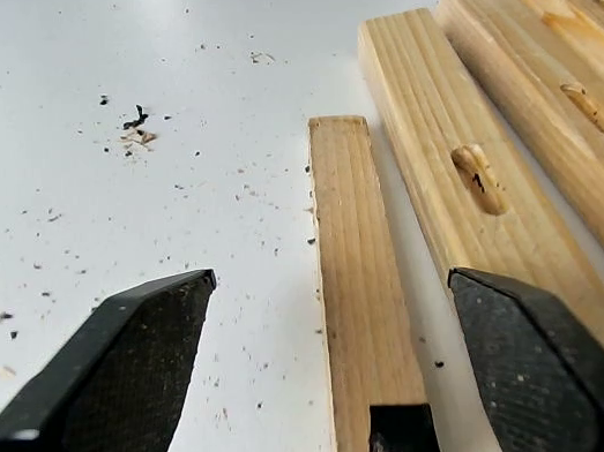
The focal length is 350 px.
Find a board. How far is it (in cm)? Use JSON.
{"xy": [486, 216], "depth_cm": 11.1}
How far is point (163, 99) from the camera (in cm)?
16.0
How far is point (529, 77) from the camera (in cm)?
14.4
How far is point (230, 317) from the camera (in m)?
0.109
